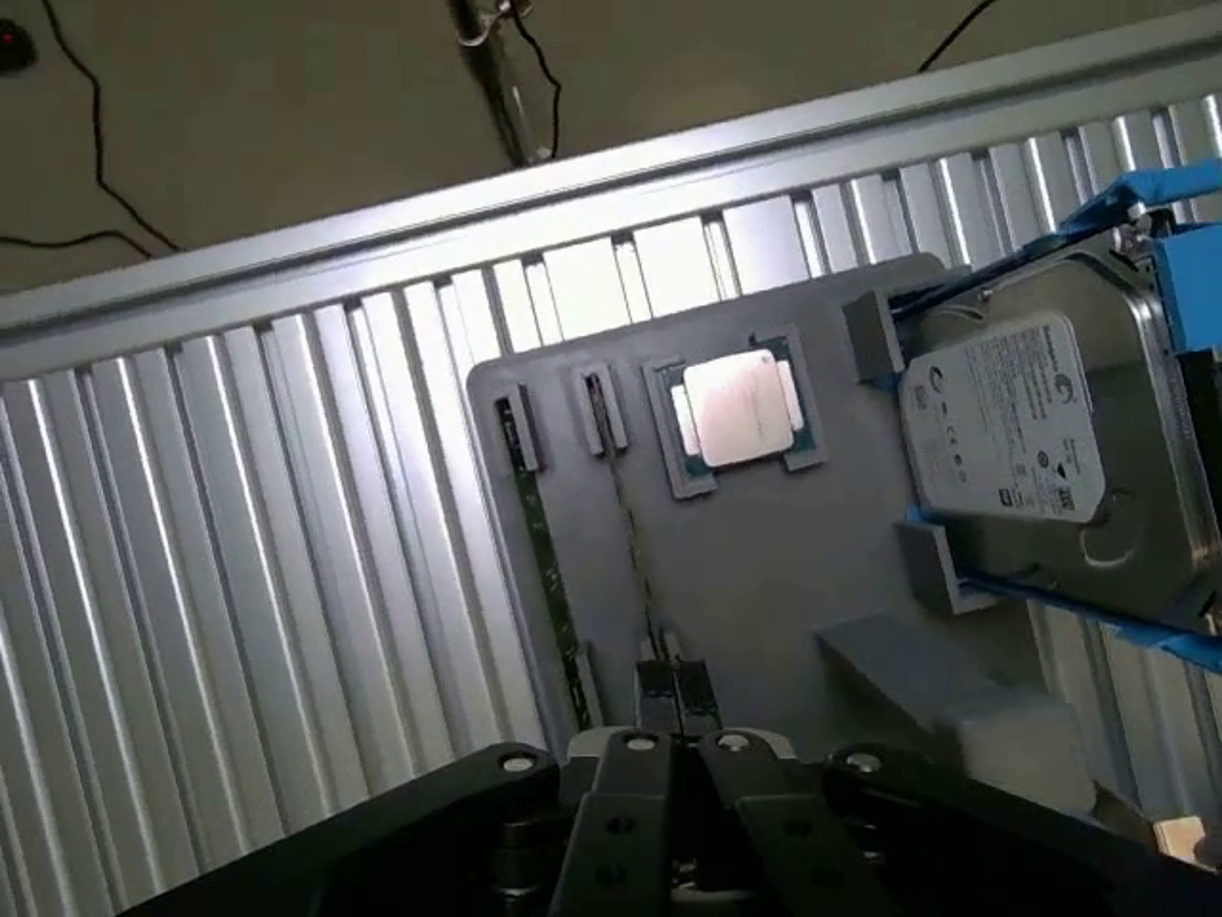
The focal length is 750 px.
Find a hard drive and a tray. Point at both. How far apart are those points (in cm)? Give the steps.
Hard drive: at (1022, 430), depth: about 22.5 cm
Tray: at (802, 575), depth: about 31.5 cm
Offset across the image: about 7.1 cm
Depth offset = 31.5 - 22.5 = 9.0 cm
Straight-line distance = sqrt(offset across the image^2 + depth offset^2) = sqrt(7.1^2 + 9.0^2) = 11.5 cm
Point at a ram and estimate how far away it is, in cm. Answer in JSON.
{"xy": [556, 575], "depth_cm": 30.8}
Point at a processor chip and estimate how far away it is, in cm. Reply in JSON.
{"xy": [743, 409], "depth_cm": 30.1}
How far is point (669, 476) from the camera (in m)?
0.313
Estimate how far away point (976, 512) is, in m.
0.266
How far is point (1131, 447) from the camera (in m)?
0.183
